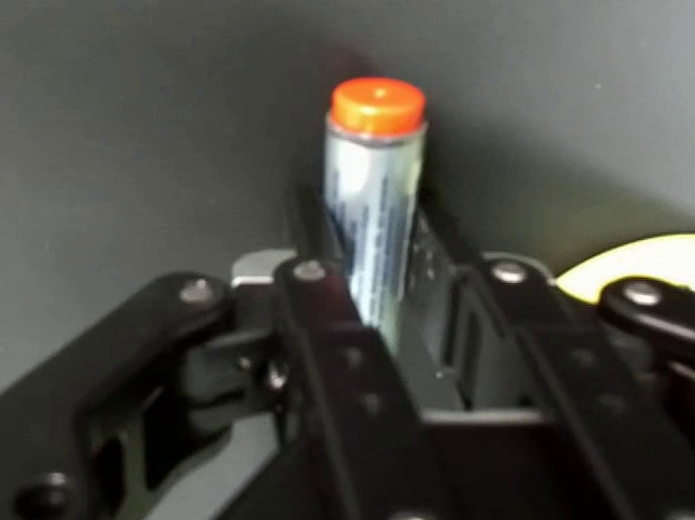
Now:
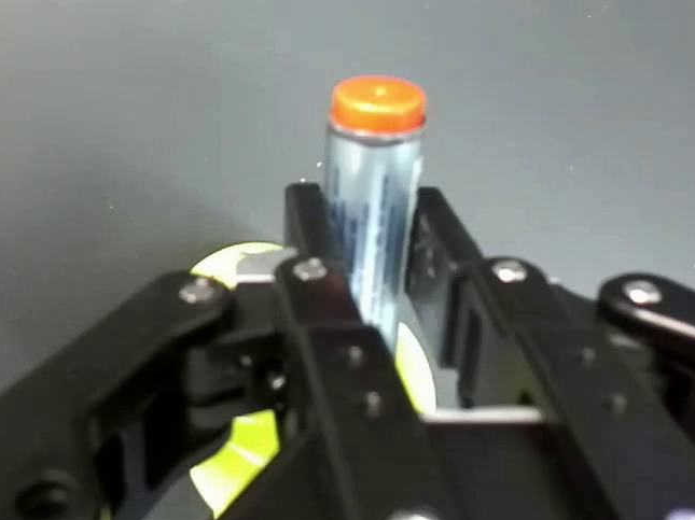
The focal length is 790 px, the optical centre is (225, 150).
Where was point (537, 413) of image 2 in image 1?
on the gripper
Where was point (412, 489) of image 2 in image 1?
on the gripper
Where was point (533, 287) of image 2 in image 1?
on the gripper
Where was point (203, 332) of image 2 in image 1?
on the gripper
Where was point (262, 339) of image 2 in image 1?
on the gripper
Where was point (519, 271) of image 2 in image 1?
on the gripper
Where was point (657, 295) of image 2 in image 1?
on the gripper
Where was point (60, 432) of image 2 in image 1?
on the gripper
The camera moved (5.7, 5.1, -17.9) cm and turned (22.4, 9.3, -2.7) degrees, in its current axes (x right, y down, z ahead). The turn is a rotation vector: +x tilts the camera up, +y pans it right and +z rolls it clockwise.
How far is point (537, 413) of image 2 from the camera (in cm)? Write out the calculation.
Match in image 1: it moves with the camera, so can't triangulate
Depth ~ 9.8 cm
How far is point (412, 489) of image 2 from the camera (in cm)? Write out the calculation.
Match in image 1: it moves with the camera, so can't triangulate
Depth ~ 7.4 cm
